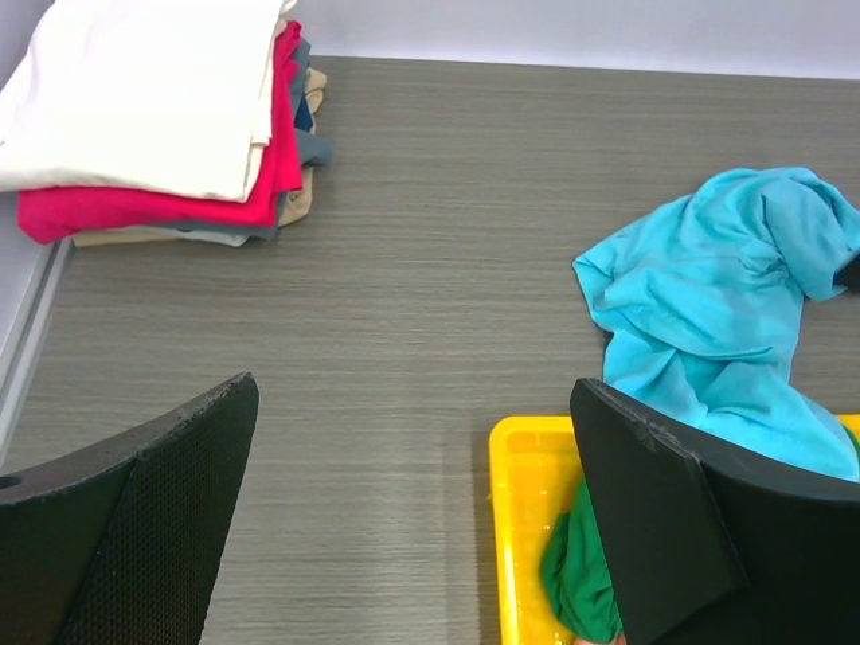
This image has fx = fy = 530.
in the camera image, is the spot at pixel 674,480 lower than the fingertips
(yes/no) Yes
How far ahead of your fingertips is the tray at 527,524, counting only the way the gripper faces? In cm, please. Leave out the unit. 5.7
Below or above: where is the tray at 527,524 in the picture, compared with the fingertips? Below
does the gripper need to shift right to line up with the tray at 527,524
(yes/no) Yes
